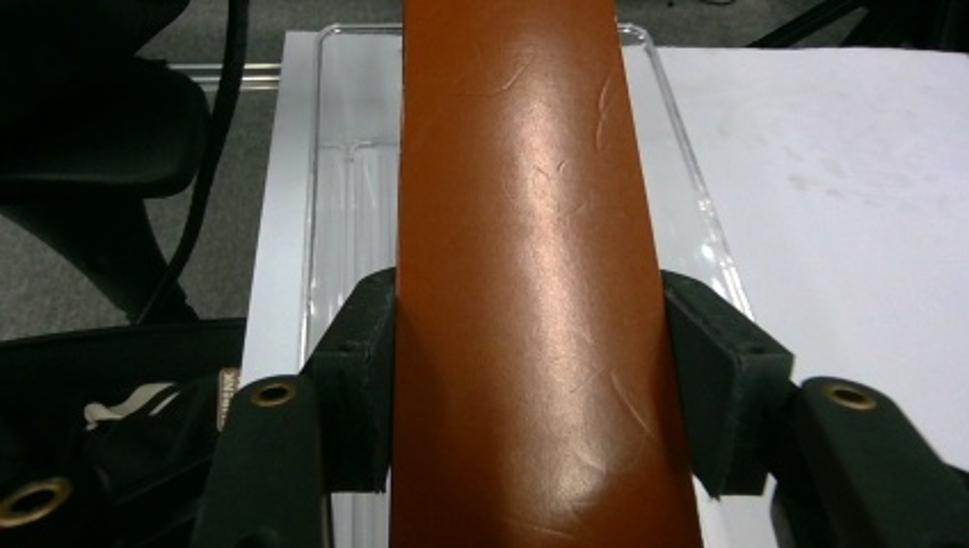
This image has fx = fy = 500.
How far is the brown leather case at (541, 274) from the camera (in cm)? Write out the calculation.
Physical size ≈ 4.7 cm
Opposite edges: (398, 274), (659, 274)
Apparent size = 659 - 398 = 261 px
Distance from the camera = focal length · physical size / apparent size = 500 · 4.7 / 261 = 9.0 cm
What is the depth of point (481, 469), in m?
0.080
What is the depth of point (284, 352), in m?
0.234
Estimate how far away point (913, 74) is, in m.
0.360
